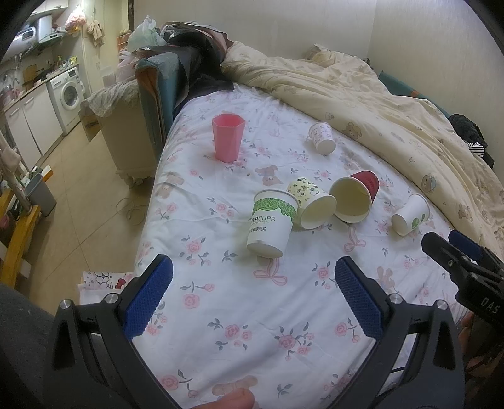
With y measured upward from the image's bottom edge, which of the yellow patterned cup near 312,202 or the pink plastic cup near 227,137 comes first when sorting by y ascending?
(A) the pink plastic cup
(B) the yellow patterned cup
(B) the yellow patterned cup
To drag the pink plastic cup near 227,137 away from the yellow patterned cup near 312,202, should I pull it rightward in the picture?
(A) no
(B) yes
(A) no
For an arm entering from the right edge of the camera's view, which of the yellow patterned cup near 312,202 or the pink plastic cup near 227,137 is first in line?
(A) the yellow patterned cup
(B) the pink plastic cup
(A) the yellow patterned cup
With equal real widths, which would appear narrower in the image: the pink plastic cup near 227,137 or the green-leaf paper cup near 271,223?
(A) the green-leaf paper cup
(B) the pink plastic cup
(B) the pink plastic cup
